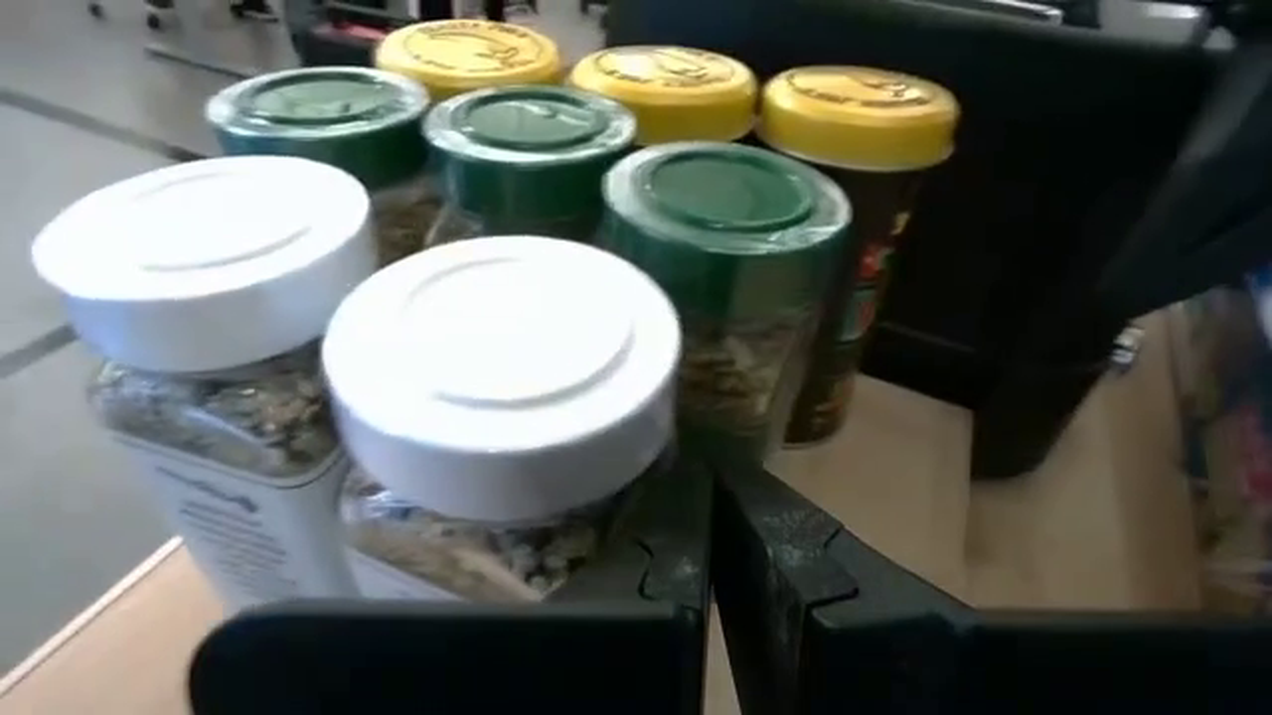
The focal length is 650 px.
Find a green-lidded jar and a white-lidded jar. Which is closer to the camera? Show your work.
Green-lidded jar: pixel (332, 116), depth ≈ 12.5 cm
White-lidded jar: pixel (501, 346), depth ≈ 8.3 cm
Depths: 8.3 < 12.5
Closer to the camera: white-lidded jar
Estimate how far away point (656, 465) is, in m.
0.091
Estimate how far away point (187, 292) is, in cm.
8.3
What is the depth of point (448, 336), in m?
0.084
